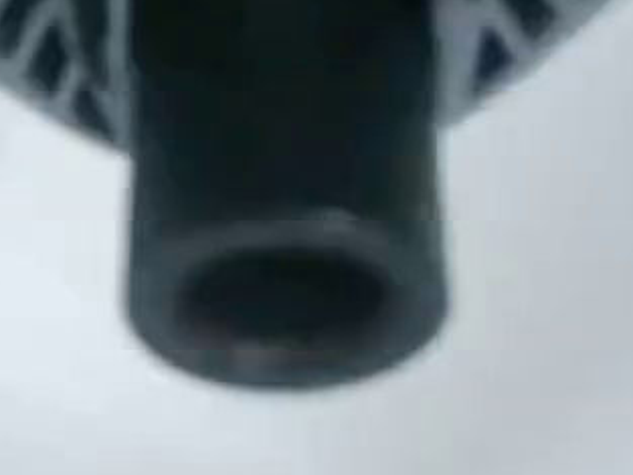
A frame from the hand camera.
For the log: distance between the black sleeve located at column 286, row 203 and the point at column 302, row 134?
0.9 centimeters

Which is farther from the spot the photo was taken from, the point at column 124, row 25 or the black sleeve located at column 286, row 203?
The point at column 124, row 25

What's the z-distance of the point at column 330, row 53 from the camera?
11.0 centimeters

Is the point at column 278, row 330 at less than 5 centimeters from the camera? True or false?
False

